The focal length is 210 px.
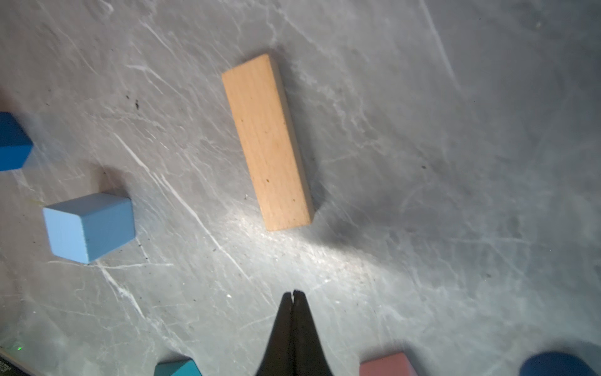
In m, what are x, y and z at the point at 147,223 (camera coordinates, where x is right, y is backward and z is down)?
(-0.103, -0.148, 0.027)

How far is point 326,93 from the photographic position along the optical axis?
4.01 inches

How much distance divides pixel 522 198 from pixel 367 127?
7.3cm

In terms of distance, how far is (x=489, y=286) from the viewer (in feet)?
0.341

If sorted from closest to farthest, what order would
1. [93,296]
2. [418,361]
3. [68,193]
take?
[418,361] < [68,193] < [93,296]

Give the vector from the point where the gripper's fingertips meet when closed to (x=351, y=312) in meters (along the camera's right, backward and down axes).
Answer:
(0.035, -0.031, 0.022)

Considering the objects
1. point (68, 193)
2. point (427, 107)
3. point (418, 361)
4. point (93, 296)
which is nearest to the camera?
point (427, 107)

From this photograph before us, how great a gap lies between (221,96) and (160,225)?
93 millimetres

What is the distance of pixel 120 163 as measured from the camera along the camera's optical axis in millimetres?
141

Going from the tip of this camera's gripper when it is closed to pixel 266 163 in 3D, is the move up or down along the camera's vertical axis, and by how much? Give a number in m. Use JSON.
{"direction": "up", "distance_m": 0.059}

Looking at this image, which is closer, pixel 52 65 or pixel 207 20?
pixel 207 20

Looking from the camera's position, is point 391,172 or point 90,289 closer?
point 391,172

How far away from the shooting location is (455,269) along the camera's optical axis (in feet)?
0.348

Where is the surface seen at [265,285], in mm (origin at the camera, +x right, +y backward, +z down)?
(-18, -135, 62)

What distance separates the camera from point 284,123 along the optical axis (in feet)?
0.313

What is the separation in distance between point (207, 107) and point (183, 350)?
17.7 centimetres

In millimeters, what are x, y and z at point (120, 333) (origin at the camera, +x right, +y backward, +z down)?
(-151, -183, 123)

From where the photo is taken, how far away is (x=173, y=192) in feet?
0.448

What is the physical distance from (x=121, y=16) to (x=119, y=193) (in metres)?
0.102

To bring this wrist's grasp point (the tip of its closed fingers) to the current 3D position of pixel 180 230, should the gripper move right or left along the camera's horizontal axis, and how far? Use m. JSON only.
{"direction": "left", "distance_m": 0.075}

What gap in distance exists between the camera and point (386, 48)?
0.303 feet

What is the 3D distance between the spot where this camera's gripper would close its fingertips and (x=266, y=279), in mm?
44

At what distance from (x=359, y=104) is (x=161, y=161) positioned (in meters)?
0.121

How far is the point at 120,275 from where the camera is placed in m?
0.167

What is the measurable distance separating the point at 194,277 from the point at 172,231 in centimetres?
3.5

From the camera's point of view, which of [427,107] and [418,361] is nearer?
[427,107]

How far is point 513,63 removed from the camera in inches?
3.30
